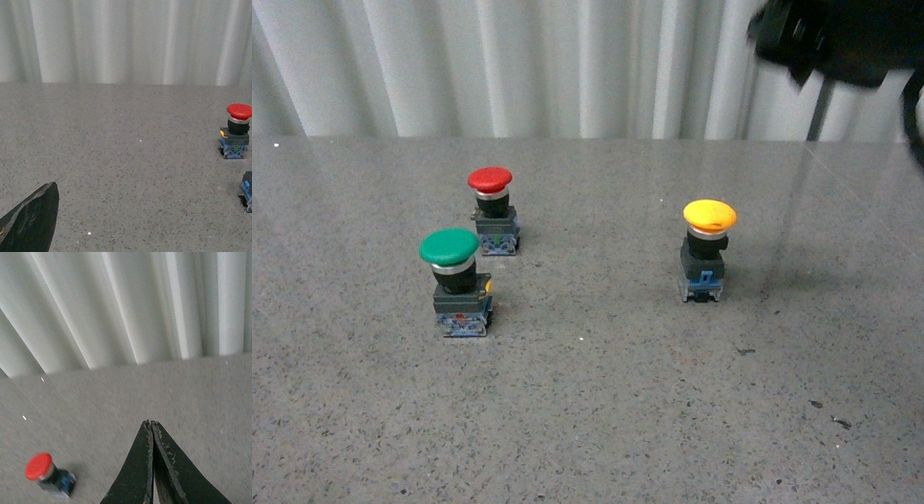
Does aligning the hand with the red-capped button at [236, 130] involve moving right?
A. No
B. Yes
=> B.
The red-capped button at [236, 130]: how far in front of the fingers, along the direction the hand points?
A. 5.6 inches
B. 9.3 inches
=> B.
